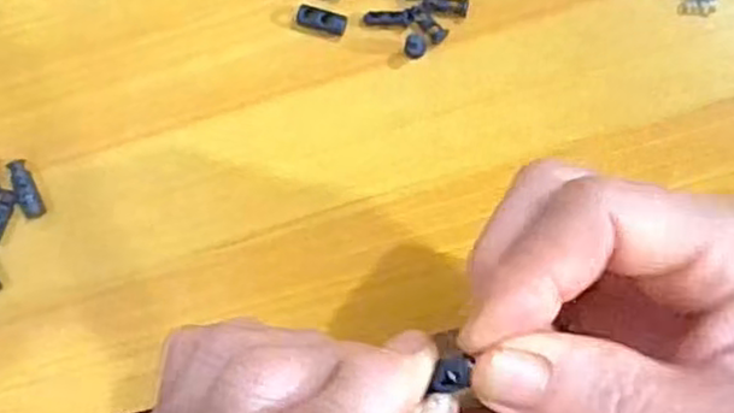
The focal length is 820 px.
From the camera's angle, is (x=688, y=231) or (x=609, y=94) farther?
(x=609, y=94)

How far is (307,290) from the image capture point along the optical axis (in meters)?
0.313

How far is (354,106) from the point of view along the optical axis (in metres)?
0.308

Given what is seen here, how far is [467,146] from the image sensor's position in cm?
30.3

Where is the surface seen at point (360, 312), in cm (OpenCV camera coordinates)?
(-0.3, 3.9, 31.0)

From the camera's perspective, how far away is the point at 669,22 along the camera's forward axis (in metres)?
0.295

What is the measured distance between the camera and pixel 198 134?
1.038ft

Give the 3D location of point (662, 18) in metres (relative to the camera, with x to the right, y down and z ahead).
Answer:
(0.104, -0.067, 0.295)

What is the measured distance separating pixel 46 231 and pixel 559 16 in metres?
0.214

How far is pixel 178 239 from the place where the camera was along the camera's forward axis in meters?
0.318

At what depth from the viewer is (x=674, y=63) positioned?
296 millimetres

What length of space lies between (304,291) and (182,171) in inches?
2.60

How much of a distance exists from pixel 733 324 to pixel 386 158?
143 mm

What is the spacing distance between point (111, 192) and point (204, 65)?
62 mm

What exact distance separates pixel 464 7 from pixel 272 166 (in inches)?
3.65

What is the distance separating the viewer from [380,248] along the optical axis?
30.8cm

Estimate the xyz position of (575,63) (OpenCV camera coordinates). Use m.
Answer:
(0.075, -0.052, 0.300)

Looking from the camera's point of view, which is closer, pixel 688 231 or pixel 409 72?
pixel 688 231

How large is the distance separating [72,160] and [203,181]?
0.054 meters

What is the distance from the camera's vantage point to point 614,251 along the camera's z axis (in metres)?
0.190

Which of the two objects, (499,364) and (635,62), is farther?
(635,62)
